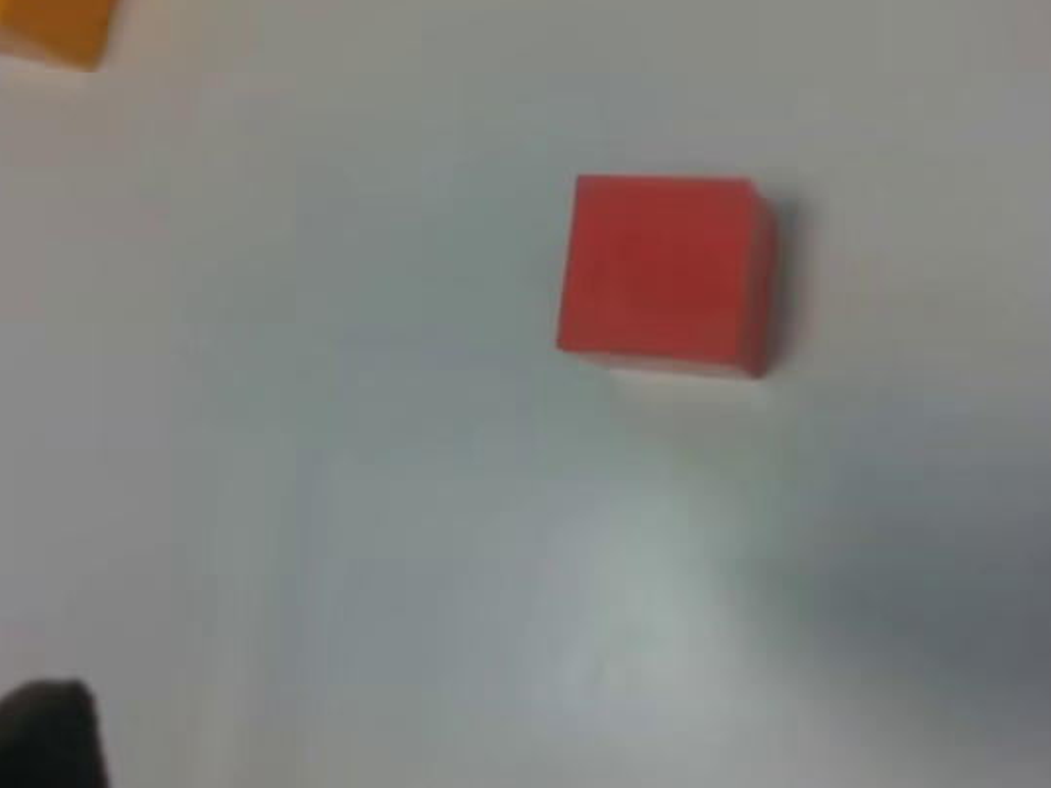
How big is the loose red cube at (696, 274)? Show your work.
Physical size ≈ 5.1 cm
Edges: (564, 268), (776, 279)
Size in pixels = √((776 − 564)² + (279 − 268)²) = 212 px
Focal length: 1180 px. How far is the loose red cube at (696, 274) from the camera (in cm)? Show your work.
Depth = focal length × physical size ÷ size in pixels = 1180 × 5.1 ÷ 212 = 28.4 cm
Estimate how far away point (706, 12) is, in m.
0.294
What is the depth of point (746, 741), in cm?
27.0
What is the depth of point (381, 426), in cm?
30.7
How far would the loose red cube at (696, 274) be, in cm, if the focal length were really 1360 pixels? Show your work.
Depth = focal length × physical size ÷ size in pixels = 1360 × 5.1 ÷ 212 = 32.7 cm
